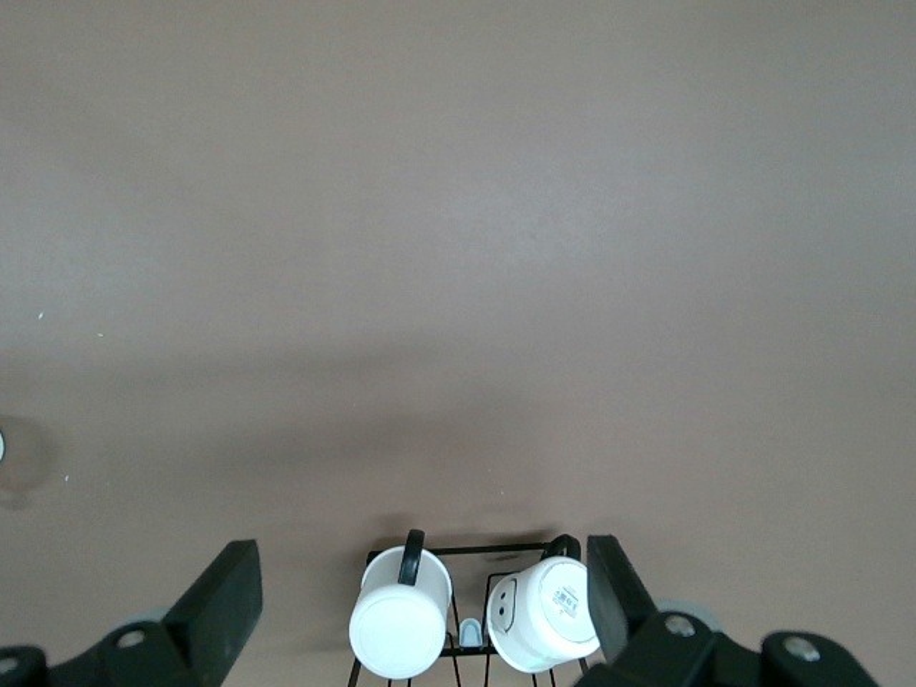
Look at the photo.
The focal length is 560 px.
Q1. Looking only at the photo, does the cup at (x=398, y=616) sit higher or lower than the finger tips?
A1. lower

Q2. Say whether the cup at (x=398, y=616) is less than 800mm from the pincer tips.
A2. yes

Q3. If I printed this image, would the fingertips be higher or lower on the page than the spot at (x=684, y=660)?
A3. higher

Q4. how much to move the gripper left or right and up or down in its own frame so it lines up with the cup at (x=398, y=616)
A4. left: 41mm, down: 210mm

